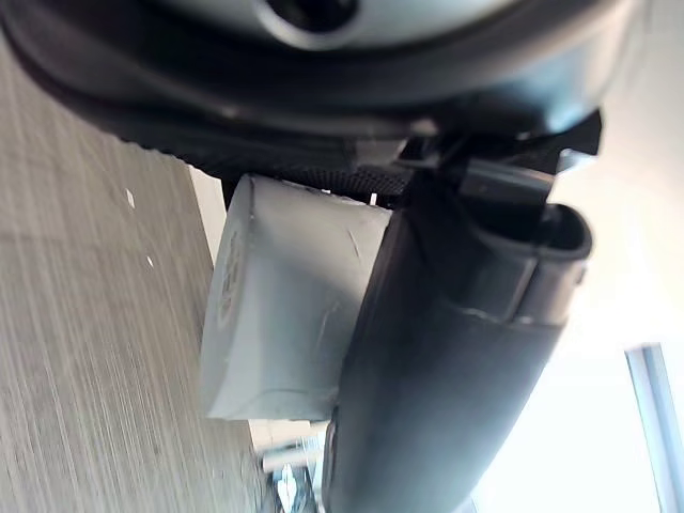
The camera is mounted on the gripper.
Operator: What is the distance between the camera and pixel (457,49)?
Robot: ~1.7 inches
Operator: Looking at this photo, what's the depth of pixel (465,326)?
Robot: ~2.2 inches
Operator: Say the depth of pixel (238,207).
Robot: ~3.4 inches
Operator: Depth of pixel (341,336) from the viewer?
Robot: ~3.2 inches
